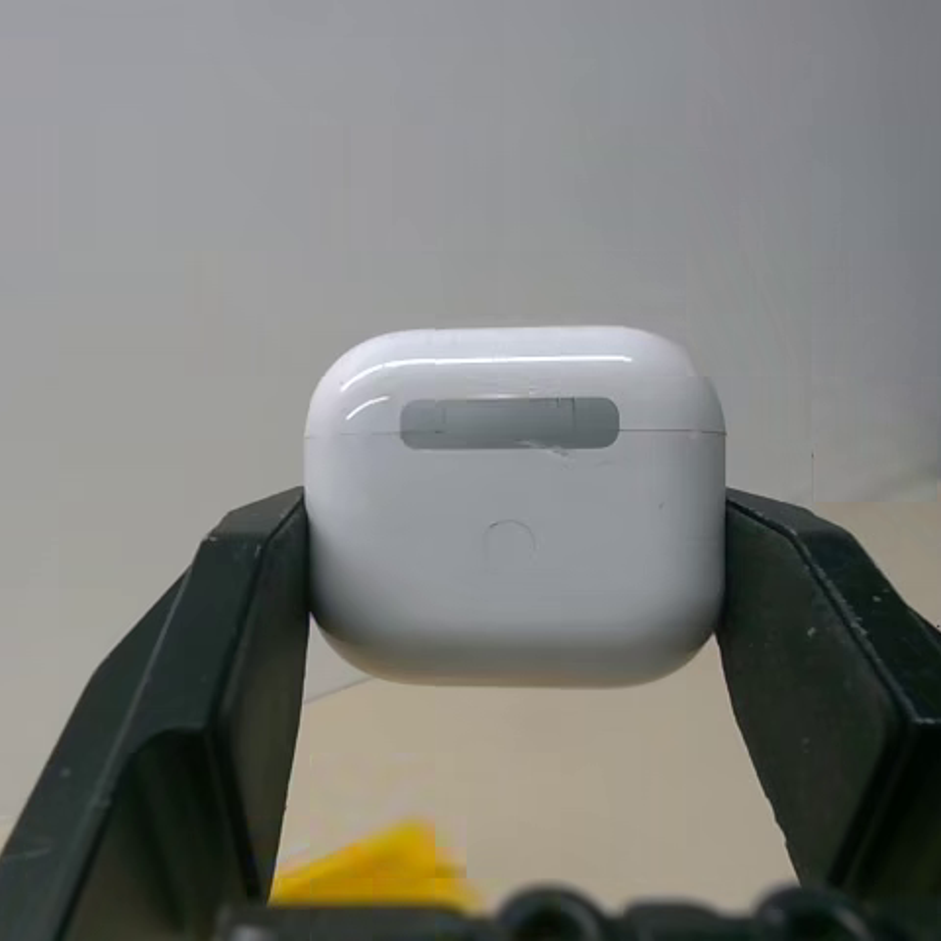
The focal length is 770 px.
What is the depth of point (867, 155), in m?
0.745
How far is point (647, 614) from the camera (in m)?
0.084
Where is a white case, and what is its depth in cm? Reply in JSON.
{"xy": [516, 530], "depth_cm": 8.7}
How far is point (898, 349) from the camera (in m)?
0.766
